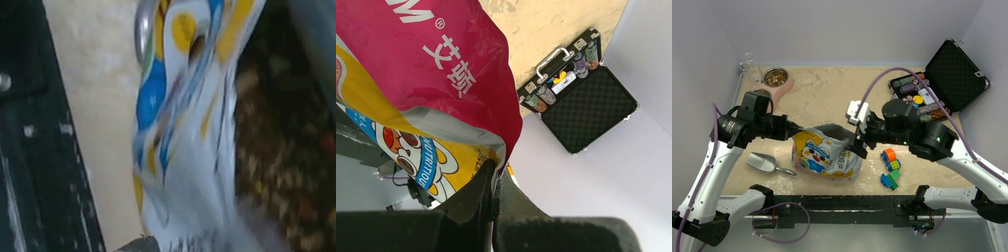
- the surface at (84,126) distance from lens (cm): 51
- distance from the surface at (81,31) to the surface at (0,97) (cm): 9
- lens-to-surface at (81,75) distance (cm): 52
- the surface at (81,31) z-depth (cm): 54
